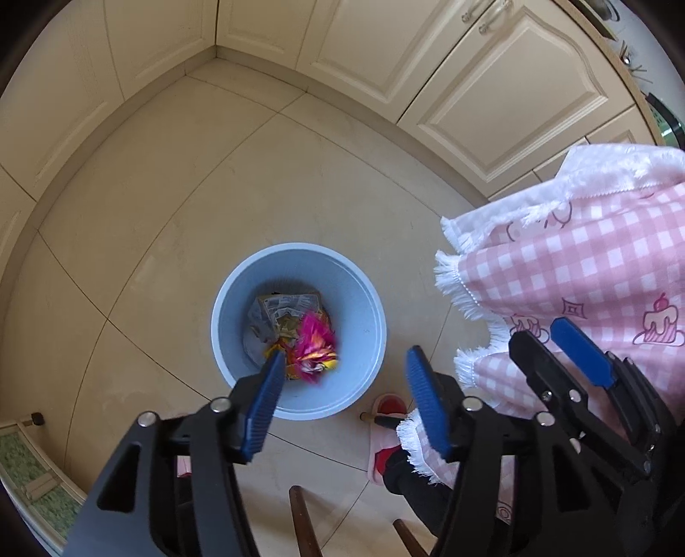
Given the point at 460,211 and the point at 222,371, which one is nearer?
the point at 222,371

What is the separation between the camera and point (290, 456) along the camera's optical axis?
1.718 ft

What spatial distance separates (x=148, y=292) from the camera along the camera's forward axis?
1.626 ft

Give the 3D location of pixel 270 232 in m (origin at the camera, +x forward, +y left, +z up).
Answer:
(0.622, 0.184, 0.133)

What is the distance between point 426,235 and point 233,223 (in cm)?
55.2

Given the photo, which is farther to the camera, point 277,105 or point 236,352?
point 277,105

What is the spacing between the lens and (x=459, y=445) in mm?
60

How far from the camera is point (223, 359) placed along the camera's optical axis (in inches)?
11.80

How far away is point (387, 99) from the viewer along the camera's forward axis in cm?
65.8

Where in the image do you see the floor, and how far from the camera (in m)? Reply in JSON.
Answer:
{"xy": [193, 193], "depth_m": 0.574}

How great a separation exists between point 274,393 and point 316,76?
0.940m

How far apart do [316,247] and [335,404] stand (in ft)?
0.730

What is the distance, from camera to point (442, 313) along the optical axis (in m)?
0.733

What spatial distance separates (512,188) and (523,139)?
20.0 centimetres

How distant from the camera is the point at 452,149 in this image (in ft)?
2.331

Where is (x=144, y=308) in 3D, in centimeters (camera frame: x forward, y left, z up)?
(48.5, 47.2, -5.1)

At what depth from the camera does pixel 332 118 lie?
76.2 cm

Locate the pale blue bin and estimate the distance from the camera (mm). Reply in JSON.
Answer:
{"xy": [368, 300], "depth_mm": 392}

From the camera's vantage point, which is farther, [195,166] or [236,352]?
[195,166]
